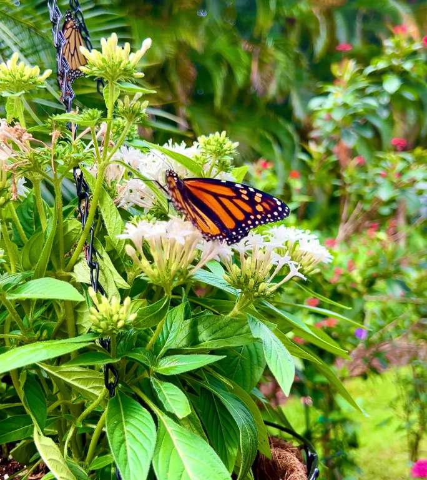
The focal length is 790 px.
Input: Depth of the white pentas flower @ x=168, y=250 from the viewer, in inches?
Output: Approximately 15.9 in.
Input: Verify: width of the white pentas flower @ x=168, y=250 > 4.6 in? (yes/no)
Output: No.
